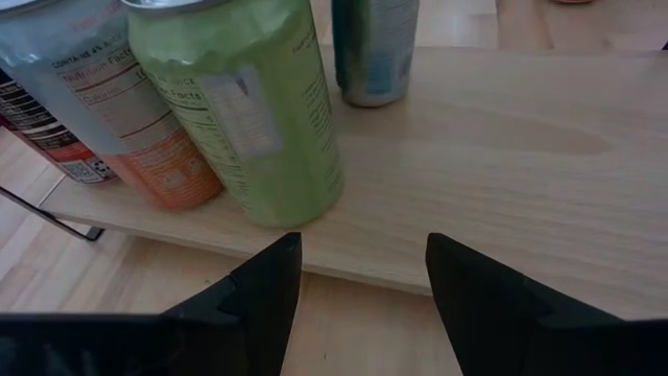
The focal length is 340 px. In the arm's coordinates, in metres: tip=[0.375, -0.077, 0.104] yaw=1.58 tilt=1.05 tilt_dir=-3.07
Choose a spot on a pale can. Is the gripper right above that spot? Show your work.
Pale can: pixel (93, 94)
Where the gripper would land: (376, 341)
Offset right in the picture ≈ -0.104 m
Offset up in the picture ≈ 0.060 m
Picture right, in the arm's axes = (cos(yaw), sin(yaw)) = (cos(1.58), sin(1.58)) = (-0.009, 1.000)
Picture up, in the arm's axes = (-sin(yaw), cos(yaw)) = (-1.000, -0.009)
Move = offset right × picture right + offset up × picture up = -0.104 × (-0.009, 1.000) + 0.060 × (-1.000, -0.009) = (-0.059, -0.105) m
New position = tip + move = (0.375, -0.077) + (-0.059, -0.105) = (0.316, -0.182) m
Length of the move = √((-0.059)² + (-0.105)²) = 0.120 m
Lined up (within 0.02 m)? 0.120 ≥ 0.02, so no
